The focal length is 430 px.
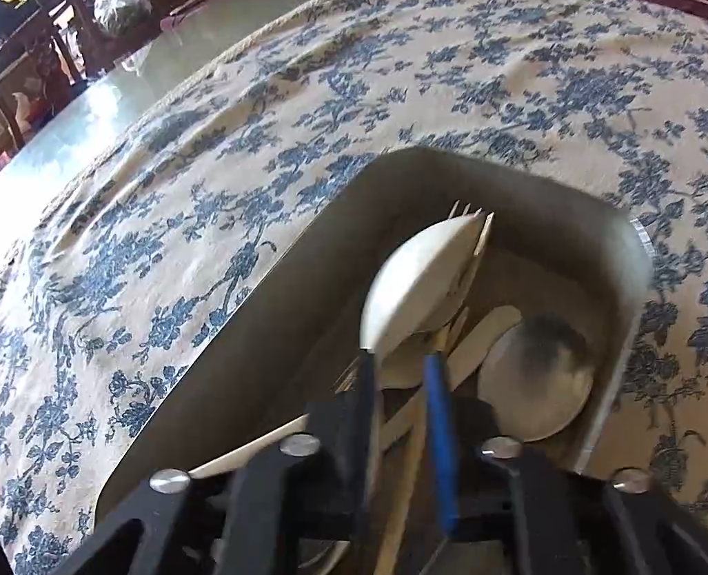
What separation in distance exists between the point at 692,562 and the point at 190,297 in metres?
0.245

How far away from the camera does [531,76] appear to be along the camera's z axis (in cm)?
28.4

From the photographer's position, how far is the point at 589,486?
67 millimetres

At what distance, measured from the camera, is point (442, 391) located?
10.3 cm

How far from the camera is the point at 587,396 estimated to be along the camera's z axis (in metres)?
0.137

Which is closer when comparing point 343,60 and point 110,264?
point 110,264

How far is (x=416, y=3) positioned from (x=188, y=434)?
511 millimetres

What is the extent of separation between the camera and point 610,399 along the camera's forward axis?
9.9 cm

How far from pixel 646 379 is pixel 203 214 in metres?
0.272

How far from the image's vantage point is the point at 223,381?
5.89 inches

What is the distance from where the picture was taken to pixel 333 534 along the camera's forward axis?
2.62 inches

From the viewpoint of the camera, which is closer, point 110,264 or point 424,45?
point 110,264

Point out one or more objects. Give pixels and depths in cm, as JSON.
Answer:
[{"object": "grey metal tray", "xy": [540, 202], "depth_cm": 15.4}, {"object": "metal spoon", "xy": [540, 375], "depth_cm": 14.0}, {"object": "white spoon", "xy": [425, 279], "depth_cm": 13.6}]

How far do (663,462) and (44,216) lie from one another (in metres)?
0.527

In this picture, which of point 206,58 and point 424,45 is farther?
point 206,58

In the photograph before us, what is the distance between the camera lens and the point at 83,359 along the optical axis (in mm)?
227

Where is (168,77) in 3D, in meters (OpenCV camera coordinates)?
(-0.258, -0.274, 0.483)

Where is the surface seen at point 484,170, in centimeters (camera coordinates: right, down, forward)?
(5.3, -4.8, 16.3)
